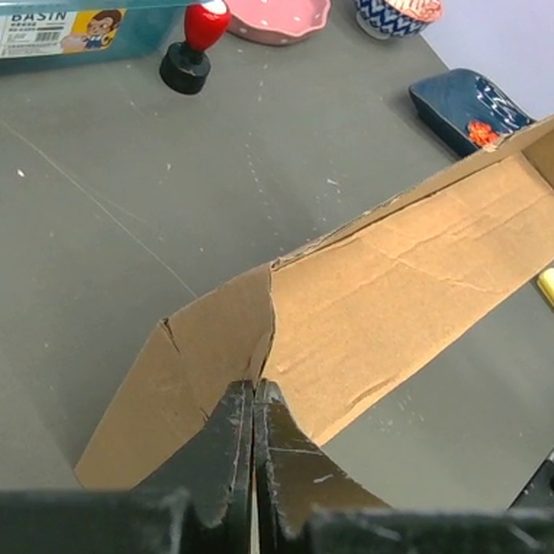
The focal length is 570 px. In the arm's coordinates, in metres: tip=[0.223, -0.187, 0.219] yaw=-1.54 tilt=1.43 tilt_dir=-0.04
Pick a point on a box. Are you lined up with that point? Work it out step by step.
Box: pixel (338, 321)
Where the gripper would land if lowered straight down: (101, 533)
Error right in the image ≈ 0.043 m
Error up in the image ≈ 0.046 m
Image right, in the arm's axes = (cos(yaw), sin(yaw)) = (cos(-1.54), sin(-1.54)) = (0.031, -1.000)
Image up, in the arm's axes = (-sin(yaw), cos(yaw)) = (1.000, 0.031)
Move = error right · image right + error up · image up = 0.043 · (0.031, -1.000) + 0.046 · (1.000, 0.031) = (0.047, -0.042) m
New position = tip + move = (0.223, -0.187) + (0.047, -0.042) = (0.270, -0.229) m
Distance to move = √(0.047² + (-0.042)²) = 0.063 m
Lined up (within 0.02 m)? 0.063 ≥ 0.02, so no
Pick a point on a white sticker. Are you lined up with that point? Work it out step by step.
White sticker: pixel (35, 32)
Where the gripper would land if lowered straight down: (101, 533)
Error right in the image ≈ -0.101 m
Error up in the image ≈ 0.306 m
Image right, in the arm's axes = (cos(yaw), sin(yaw)) = (cos(-1.54), sin(-1.54)) = (0.031, -1.000)
Image up, in the arm's axes = (-sin(yaw), cos(yaw)) = (1.000, 0.031)
Move = error right · image right + error up · image up = -0.101 · (0.031, -1.000) + 0.306 · (1.000, 0.031) = (0.303, 0.110) m
New position = tip + move = (0.223, -0.187) + (0.303, 0.110) = (0.526, -0.077) m
Distance to move = √(0.303² + 0.110²) = 0.322 m
Lined up (within 0.02 m)? 0.322 ≥ 0.02, so no
